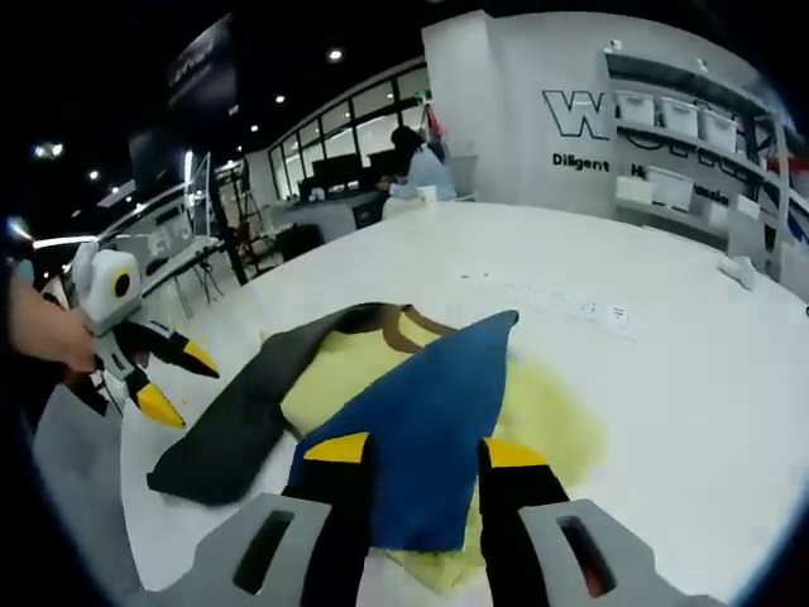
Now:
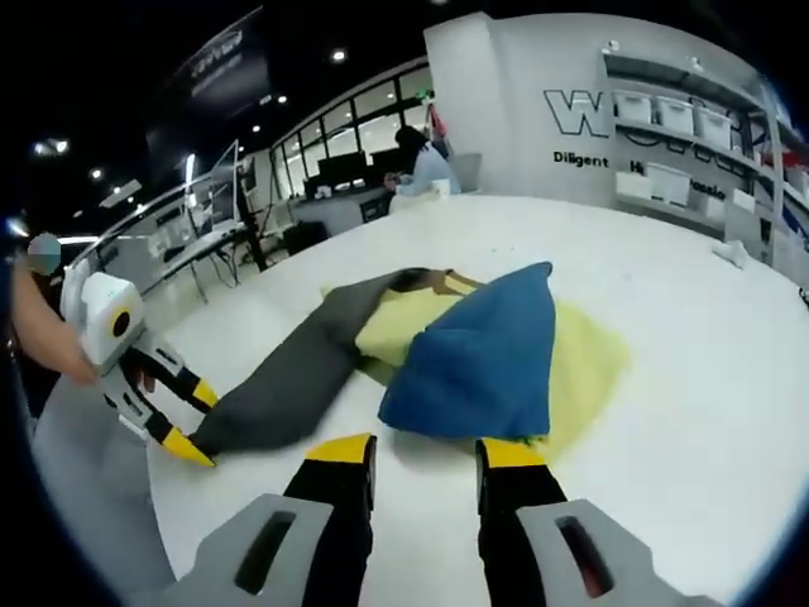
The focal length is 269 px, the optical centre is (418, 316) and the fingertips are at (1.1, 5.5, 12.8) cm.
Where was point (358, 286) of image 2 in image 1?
[299, 331]
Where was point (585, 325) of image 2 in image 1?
[550, 396]
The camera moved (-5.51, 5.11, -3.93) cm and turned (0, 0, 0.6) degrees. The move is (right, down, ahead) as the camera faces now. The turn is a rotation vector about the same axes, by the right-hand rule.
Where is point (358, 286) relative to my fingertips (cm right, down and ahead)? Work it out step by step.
In image 1: (299, 331)
Lens distortion: too large to triangulate
Estimated depth ≈ 29.8 cm
Right of the camera ≈ -6.9 cm
Down from the camera ≈ -3.4 cm
From the fingertips = (right, down, depth) - fingertips = (-6.9, -3.4, 29.8) - (1.1, 5.5, 12.8) = (-8.0, -8.9, 17.0) cm
Would closing now pinch that exact spot? no
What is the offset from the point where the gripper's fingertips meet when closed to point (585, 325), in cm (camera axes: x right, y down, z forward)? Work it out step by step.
In image 1: (550, 396)
Lens distortion: too large to triangulate
Estimated depth ≈ 21.9 cm
Right of the camera ≈ 15.8 cm
Down from the camera ≈ 0.8 cm
From the fingertips = (right, down, depth) - fingertips = (15.8, 0.8, 21.9) - (1.1, 5.5, 12.8) = (14.7, -4.7, 9.1) cm
Would closing now pinch that exact spot? no
